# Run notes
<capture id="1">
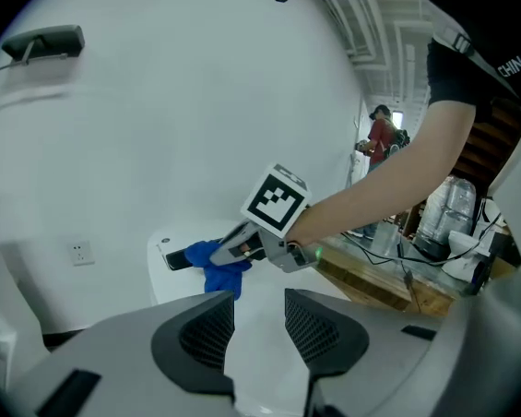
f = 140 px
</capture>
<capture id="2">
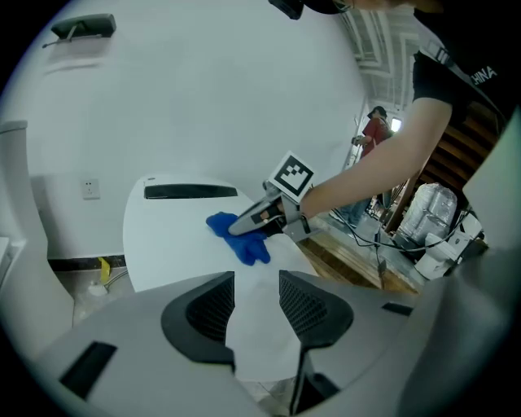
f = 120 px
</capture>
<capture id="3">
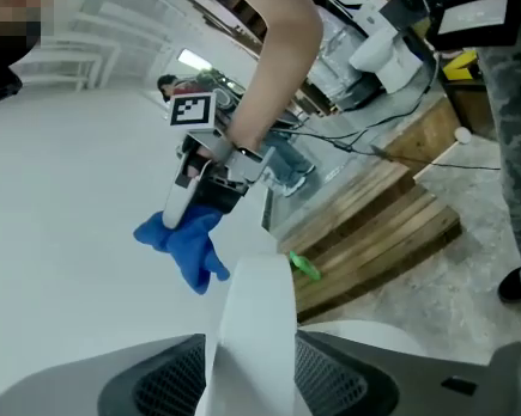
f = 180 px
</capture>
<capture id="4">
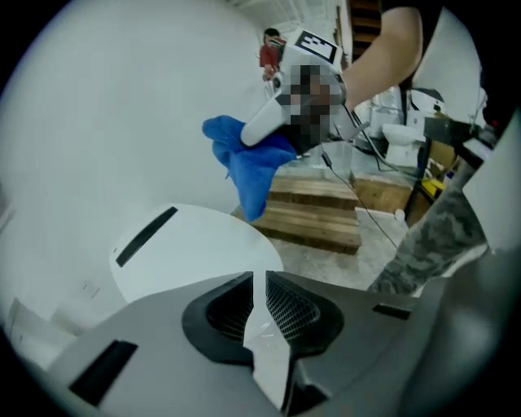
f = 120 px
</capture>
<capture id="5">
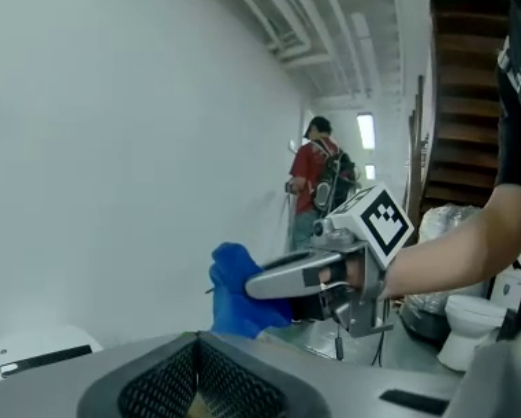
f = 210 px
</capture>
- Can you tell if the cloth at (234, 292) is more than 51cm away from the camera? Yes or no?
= no
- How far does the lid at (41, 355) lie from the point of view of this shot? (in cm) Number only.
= 29.7
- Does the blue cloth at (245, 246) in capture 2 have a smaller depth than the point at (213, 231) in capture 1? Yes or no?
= yes
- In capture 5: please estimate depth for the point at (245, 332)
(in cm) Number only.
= 20.4
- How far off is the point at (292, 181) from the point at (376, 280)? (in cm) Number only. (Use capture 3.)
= 110.7
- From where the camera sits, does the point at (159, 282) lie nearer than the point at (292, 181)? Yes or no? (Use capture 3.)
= yes
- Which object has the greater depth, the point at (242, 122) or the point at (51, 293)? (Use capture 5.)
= point at (242, 122)
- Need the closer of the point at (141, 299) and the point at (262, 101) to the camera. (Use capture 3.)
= point at (262, 101)
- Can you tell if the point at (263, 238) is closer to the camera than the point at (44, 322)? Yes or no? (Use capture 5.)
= no
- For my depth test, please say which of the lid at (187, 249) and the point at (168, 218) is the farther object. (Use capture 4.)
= point at (168, 218)
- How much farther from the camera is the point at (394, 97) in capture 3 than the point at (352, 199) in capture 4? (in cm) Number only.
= 44.1
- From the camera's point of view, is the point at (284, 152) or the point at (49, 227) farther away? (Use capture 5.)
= point at (284, 152)
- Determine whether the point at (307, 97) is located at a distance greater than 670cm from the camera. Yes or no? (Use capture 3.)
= no
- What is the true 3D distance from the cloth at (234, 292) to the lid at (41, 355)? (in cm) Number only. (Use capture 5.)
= 69.5
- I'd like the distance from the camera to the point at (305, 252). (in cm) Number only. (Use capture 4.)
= 77.5
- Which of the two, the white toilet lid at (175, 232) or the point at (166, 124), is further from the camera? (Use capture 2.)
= point at (166, 124)
